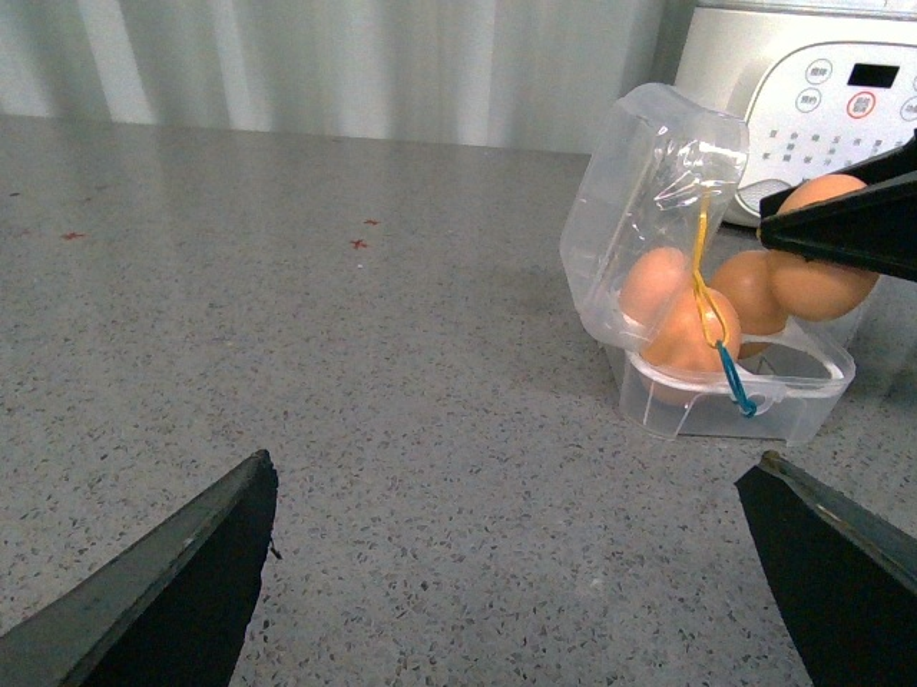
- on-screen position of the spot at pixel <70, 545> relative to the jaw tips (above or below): below
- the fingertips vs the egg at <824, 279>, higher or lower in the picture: lower
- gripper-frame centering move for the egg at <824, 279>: 14.0 cm to the right / 2.0 cm down
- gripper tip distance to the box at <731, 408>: 18.8 cm
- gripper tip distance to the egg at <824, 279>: 19.6 cm
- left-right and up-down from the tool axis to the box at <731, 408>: 11.3 cm to the right / 7.8 cm down
